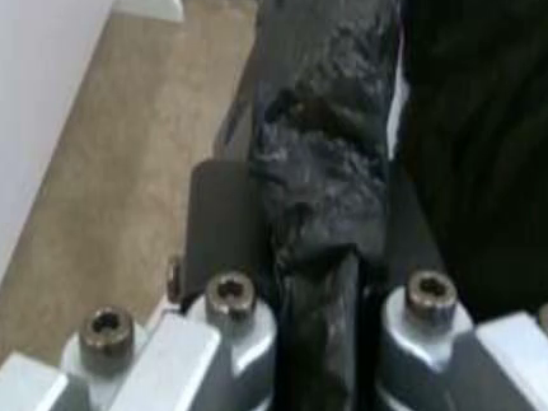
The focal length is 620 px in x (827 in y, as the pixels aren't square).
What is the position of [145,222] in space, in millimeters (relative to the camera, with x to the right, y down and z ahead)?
(-181, 16, 859)

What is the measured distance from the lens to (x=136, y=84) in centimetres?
102.2

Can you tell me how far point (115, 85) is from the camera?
3.315ft

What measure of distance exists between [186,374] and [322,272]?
29mm

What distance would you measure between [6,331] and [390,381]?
0.709m

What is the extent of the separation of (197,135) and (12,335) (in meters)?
0.383

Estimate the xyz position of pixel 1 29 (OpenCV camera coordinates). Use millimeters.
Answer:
(-291, -140, 631)

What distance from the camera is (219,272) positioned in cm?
10.1

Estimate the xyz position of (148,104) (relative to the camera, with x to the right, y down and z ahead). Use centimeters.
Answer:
(-20.8, -12.4, 99.8)

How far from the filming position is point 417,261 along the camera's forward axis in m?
0.106

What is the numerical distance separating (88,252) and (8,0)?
0.897 feet

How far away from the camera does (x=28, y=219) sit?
2.667 ft

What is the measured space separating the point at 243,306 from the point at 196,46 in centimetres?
105.8

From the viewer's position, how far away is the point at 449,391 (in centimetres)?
9.1

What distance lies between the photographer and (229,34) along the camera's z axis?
115.8 cm

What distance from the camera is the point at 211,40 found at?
114.3cm

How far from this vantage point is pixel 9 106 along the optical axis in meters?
0.686
